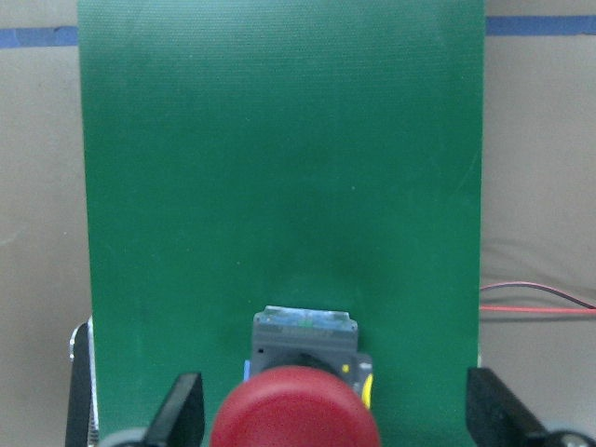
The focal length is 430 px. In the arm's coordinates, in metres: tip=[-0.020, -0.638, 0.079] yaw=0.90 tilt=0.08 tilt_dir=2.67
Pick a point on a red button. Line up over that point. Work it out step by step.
Red button: at (291, 405)
Where the gripper would land: (331, 379)
Error right in the image ~ -0.015 m
Error up in the image ~ 0.002 m
Image right, in the arm's axes = (cos(yaw), sin(yaw)) = (cos(0.90), sin(0.90)) = (0.622, 0.783)
Image up, in the arm's axes = (-sin(yaw), cos(yaw)) = (-0.783, 0.622)
Move = error right * image right + error up * image up = -0.015 * (0.622, 0.783) + 0.002 * (-0.783, 0.622) = (-0.011, -0.011) m
New position = tip + move = (-0.020, -0.638) + (-0.011, -0.011) = (-0.031, -0.649) m
Distance to move = sqrt((-0.011)**2 + (-0.011)**2) = 0.016 m
Already lined up (within 0.02 m)? 0.016 < 0.02, so yes
